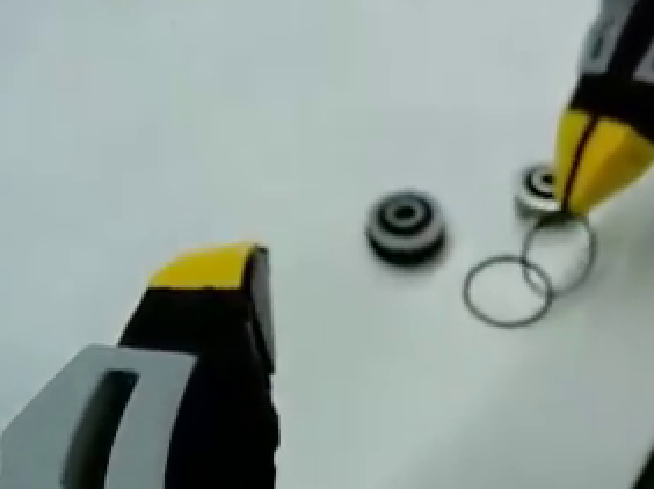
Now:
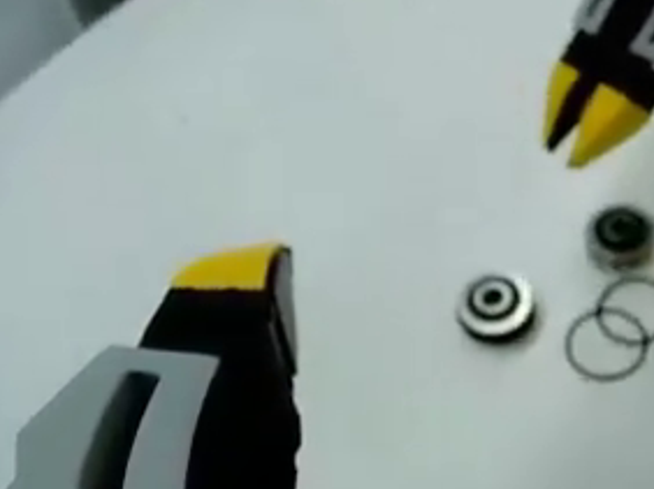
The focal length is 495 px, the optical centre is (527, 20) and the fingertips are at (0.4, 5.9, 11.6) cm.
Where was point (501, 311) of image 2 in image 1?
[410, 227]
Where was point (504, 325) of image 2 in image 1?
[409, 243]
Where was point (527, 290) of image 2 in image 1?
[441, 215]
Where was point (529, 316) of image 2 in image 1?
[437, 240]
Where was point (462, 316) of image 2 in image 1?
[371, 228]
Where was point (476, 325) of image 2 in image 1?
[382, 239]
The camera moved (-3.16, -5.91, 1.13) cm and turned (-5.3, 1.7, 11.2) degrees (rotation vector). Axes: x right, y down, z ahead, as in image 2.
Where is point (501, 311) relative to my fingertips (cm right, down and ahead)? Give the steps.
Same point in image 1: (410, 227)
Lens distortion: too large to triangulate
Depth by eye ≈ 23.1 cm
Right of the camera ≈ -1.4 cm
Down from the camera ≈ 15.5 cm
Offset = (right, down, depth) - fingertips = (-1.4, 15.5, 23.1) - (0.4, 5.9, 11.6) = (-1.8, 9.6, 11.5) cm
If I closed now, would that point be between the fingertips? no
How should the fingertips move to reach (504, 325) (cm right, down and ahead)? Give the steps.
Same point in image 1: (409, 243)
Lens distortion: too large to triangulate
Depth by eye ≈ 22.5 cm
Right of the camera ≈ -1.2 cm
Down from the camera ≈ 16.1 cm
Offset = (right, down, depth) - fingertips = (-1.2, 16.1, 22.5) - (0.4, 5.9, 11.6) = (-1.6, 10.2, 10.9) cm
If I closed now, would that point be between the fingertips? no
